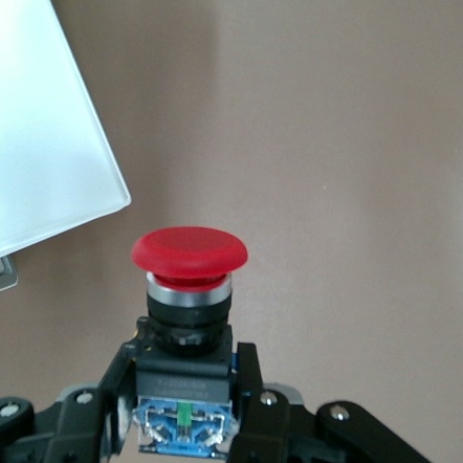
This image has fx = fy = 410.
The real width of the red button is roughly 0.038 m.
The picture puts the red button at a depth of 0.128 m.
